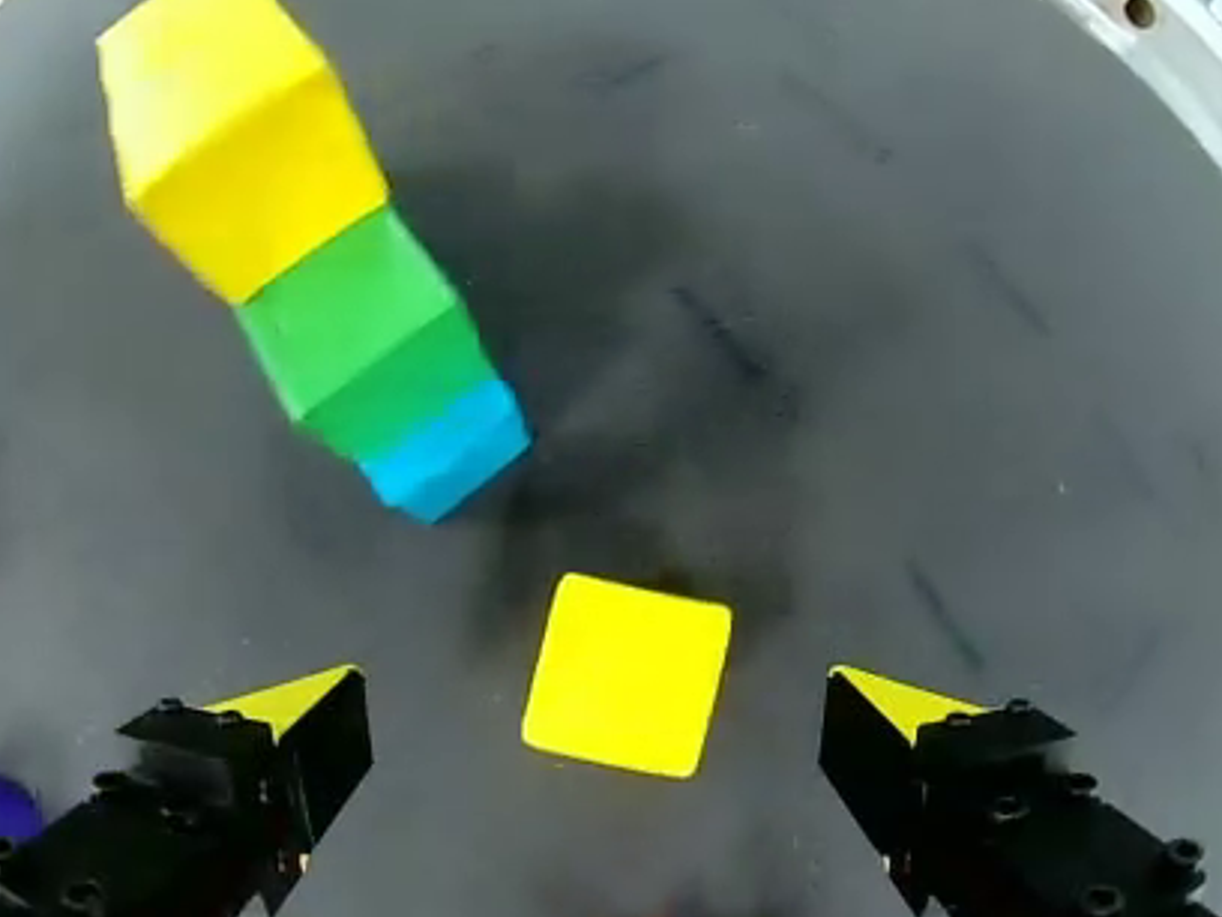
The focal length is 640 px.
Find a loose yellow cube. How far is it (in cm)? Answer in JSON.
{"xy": [627, 678], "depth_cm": 10.0}
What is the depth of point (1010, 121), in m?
0.175
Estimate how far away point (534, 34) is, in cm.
17.7
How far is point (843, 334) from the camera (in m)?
0.150
